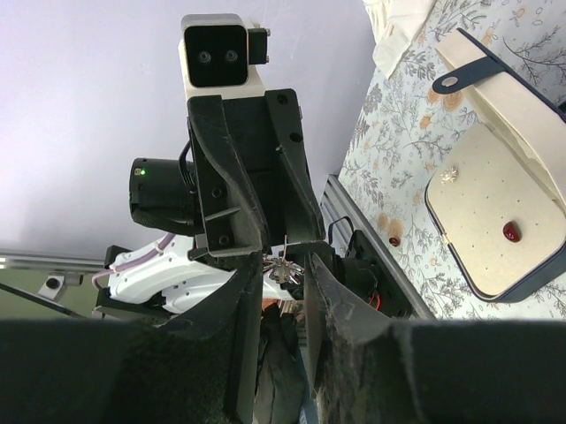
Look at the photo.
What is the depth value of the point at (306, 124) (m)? 0.721
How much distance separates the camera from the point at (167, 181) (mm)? 290
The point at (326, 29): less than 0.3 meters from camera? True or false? false
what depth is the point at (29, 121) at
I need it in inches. 24.7
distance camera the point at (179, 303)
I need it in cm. 50.4
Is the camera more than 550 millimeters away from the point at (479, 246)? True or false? false
